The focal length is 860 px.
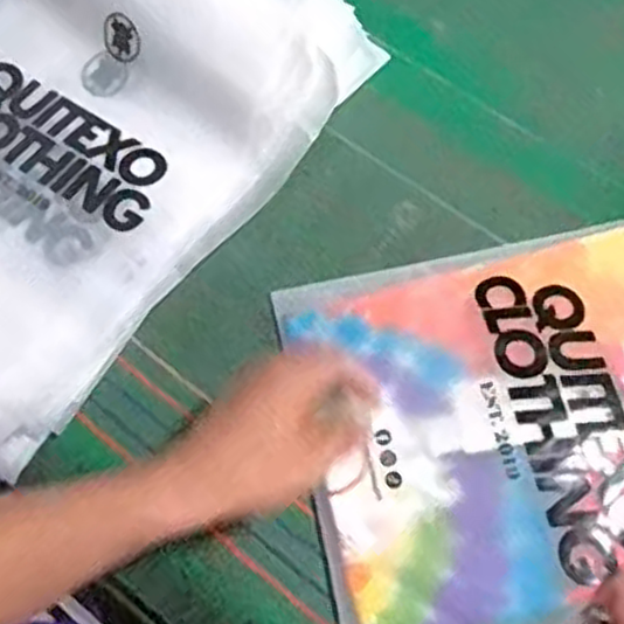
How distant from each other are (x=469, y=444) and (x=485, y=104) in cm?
27.0

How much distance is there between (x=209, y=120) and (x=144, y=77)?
0.222 feet

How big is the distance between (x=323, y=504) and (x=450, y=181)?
252 millimetres

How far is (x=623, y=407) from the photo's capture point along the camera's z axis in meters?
0.56

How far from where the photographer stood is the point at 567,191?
0.64m

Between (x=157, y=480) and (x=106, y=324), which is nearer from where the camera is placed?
(x=157, y=480)

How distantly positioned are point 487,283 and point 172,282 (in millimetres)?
215

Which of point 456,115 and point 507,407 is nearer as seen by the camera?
point 507,407

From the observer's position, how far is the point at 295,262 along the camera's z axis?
0.63m

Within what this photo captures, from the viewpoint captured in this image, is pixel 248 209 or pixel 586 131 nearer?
pixel 248 209

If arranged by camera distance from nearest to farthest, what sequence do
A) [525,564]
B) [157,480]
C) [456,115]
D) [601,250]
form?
1. [157,480]
2. [525,564]
3. [601,250]
4. [456,115]

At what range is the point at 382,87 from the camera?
653 millimetres

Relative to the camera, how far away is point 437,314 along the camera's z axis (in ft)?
1.96

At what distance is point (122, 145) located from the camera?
61.6cm

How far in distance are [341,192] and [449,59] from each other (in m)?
0.15

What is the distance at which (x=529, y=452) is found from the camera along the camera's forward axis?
0.55 meters

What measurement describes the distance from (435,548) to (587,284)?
0.656 feet

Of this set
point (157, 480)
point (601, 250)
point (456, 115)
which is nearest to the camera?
point (157, 480)

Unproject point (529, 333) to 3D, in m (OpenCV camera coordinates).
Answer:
(0.142, 0.013, 0.572)

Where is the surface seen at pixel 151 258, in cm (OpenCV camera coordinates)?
(-11.1, -3.7, 58.7)

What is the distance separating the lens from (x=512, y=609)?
53.2 centimetres

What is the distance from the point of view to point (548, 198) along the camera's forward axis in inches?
25.02

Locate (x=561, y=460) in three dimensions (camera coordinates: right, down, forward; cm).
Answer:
(15.3, 8.9, 54.7)
